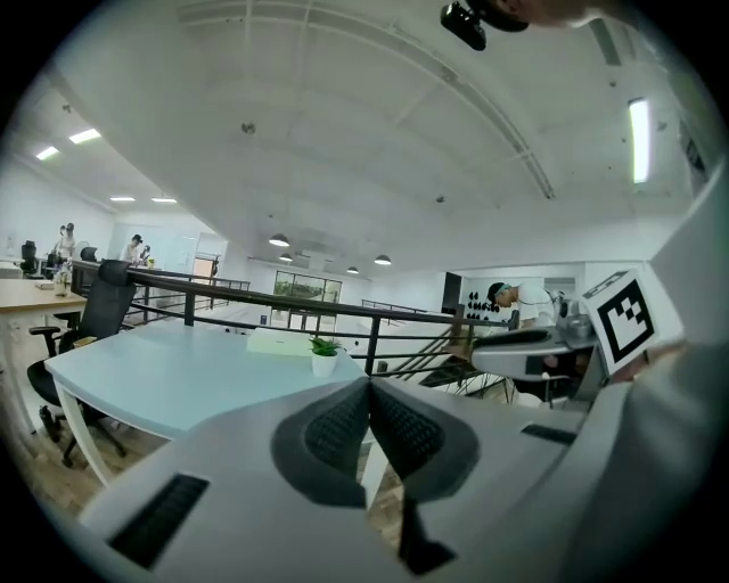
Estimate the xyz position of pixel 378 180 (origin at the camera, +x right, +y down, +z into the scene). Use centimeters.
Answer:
(31.8, -238.4, 323.9)

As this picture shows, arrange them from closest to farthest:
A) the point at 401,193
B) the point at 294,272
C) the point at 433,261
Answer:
the point at 401,193 < the point at 433,261 < the point at 294,272

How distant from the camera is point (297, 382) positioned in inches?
22.58

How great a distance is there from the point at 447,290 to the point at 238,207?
21.769 ft

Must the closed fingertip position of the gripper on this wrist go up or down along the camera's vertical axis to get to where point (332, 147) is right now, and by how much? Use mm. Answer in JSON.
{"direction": "up", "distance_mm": 2634}

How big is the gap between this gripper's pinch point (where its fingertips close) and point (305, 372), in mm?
663

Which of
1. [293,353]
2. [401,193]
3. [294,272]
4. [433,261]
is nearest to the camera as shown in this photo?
[293,353]

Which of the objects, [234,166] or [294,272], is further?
[294,272]

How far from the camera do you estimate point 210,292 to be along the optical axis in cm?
89.7

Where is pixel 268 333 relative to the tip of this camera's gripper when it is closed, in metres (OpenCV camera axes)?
(-0.535, 0.168, 0.756)

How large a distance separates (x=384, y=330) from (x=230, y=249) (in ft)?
20.562

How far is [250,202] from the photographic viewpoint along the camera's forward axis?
4264 millimetres

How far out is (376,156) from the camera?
2.585 meters

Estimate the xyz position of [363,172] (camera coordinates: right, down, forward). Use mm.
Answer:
(6, -2452, 3065)

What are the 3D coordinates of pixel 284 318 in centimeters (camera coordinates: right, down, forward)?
(-400.7, 127.3, 816.7)

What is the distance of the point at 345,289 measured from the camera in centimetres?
835.4

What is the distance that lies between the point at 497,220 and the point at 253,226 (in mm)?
7443

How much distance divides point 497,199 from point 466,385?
3.572 meters

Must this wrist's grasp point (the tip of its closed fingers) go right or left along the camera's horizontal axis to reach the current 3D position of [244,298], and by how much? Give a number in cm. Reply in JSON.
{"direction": "left", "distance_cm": 78.7}

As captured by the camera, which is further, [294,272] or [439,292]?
[294,272]

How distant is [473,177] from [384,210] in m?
2.360

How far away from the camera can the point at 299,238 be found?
650.6 cm

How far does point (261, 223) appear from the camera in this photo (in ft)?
17.854

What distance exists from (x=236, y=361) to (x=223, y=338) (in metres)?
0.311

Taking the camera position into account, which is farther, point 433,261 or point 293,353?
point 433,261

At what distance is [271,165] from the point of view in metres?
2.939

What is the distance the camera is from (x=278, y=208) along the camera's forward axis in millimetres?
4689
